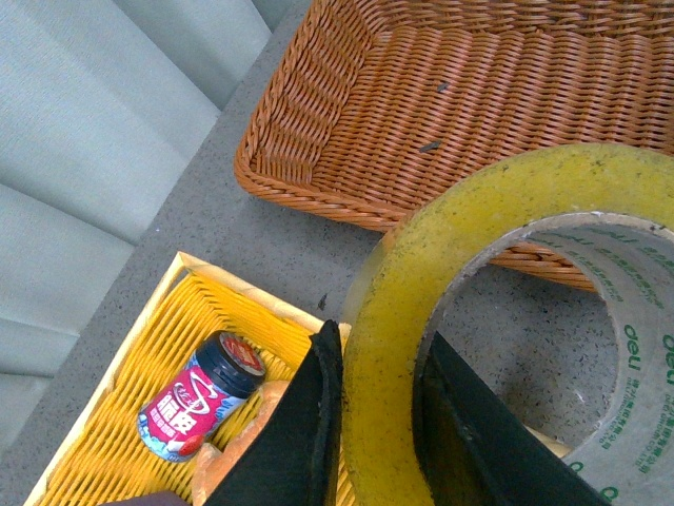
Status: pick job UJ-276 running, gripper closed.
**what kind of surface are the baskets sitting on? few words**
Grey speckled surface

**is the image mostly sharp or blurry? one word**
Sharp

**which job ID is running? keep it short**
UJ-276

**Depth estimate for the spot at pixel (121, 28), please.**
345mm

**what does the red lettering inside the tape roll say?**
Lettering is green, says "deli"

